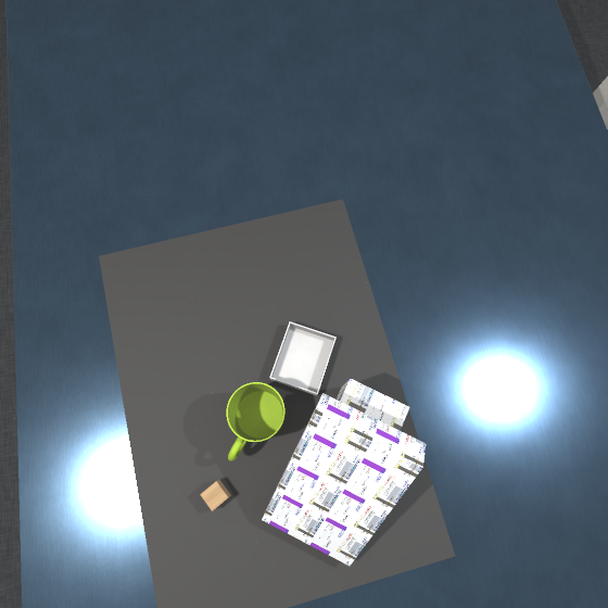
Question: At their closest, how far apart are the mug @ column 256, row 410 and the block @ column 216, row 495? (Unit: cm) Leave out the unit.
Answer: 4

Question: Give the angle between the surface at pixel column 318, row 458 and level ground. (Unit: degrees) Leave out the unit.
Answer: 47

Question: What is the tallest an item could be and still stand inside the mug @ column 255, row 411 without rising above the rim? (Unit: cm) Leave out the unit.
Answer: 8

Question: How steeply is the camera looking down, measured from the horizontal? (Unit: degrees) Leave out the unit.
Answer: 75

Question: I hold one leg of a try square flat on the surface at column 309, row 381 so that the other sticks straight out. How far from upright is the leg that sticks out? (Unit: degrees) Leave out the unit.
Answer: 0

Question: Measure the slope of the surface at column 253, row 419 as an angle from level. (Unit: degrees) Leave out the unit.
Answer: 0

